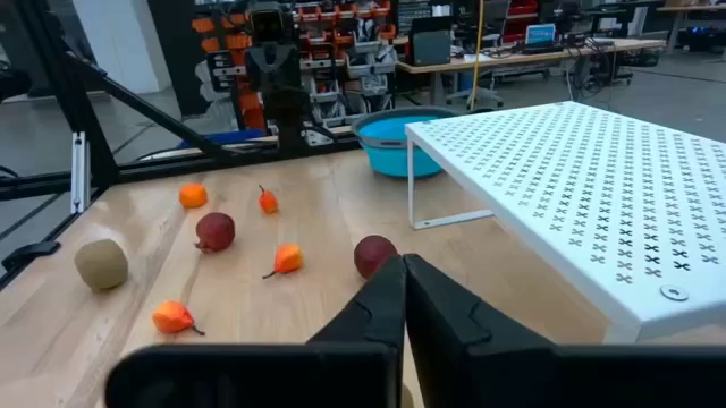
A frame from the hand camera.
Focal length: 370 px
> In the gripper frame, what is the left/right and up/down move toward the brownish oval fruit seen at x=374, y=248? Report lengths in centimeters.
left: 0.1; down: 12.1
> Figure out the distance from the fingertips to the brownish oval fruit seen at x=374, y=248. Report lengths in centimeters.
27.6
